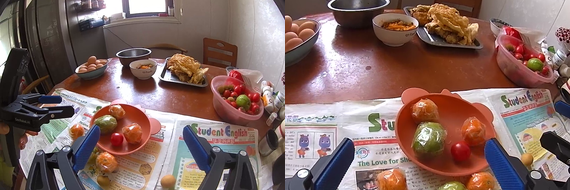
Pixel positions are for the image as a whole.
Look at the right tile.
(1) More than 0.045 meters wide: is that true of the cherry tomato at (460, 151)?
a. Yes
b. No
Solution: b.
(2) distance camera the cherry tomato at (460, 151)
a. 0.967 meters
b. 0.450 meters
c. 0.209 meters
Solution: c.
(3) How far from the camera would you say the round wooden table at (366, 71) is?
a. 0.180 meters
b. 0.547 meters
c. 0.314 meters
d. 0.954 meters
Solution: c.
